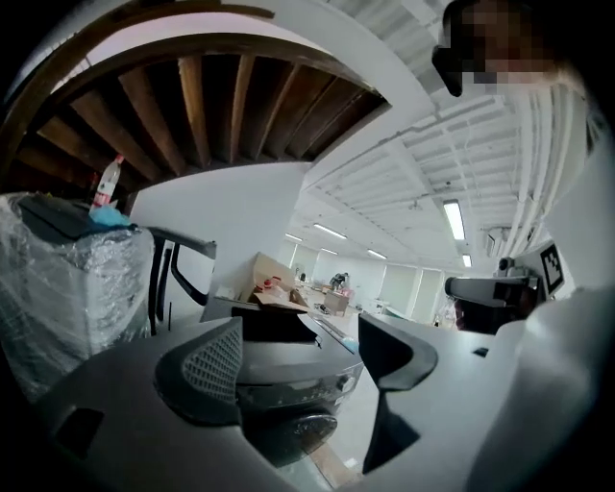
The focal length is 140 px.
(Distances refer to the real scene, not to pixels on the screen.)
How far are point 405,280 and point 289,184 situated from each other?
565.7 centimetres

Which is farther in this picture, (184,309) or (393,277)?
(393,277)

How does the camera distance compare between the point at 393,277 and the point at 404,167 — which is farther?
the point at 393,277

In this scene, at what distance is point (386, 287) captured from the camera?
5.500 metres

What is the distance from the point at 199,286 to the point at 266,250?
890 millimetres

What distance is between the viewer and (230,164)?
4.353 feet

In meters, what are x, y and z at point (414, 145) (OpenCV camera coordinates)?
(1.137, -1.047, 1.127)

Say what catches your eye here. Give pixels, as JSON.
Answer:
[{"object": "control panel", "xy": [306, 383]}]

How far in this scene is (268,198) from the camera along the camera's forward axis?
5.340ft

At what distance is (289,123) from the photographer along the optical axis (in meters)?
1.001

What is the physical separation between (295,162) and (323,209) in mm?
1666

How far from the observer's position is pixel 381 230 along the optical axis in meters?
3.491

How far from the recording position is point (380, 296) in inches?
220.67

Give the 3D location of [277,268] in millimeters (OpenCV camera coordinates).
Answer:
(-341, 277, 1696)

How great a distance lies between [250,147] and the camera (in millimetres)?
1206

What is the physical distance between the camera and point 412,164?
126.2 cm

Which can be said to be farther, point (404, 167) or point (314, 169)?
point (314, 169)

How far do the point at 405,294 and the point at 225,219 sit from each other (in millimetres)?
6173
